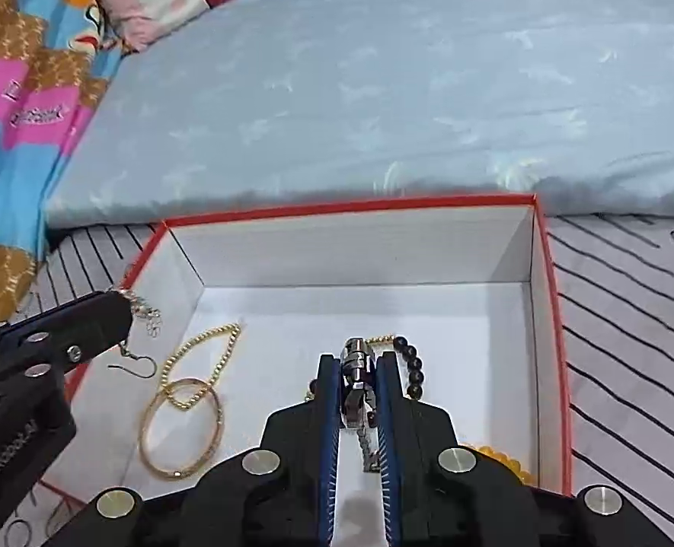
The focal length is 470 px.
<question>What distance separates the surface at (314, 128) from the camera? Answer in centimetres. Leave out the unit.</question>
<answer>37.7</answer>
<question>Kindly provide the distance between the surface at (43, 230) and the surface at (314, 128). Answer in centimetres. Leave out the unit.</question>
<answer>30.1</answer>
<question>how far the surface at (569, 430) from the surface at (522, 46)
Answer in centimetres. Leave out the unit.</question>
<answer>40.5</answer>
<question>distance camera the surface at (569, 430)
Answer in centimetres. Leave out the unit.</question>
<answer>13.9</answer>
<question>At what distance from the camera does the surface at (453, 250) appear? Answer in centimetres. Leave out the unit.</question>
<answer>25.6</answer>
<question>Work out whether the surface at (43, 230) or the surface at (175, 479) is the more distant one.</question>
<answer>surface at (43, 230)</answer>
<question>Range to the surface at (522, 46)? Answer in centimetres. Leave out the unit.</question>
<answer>40.9</answer>
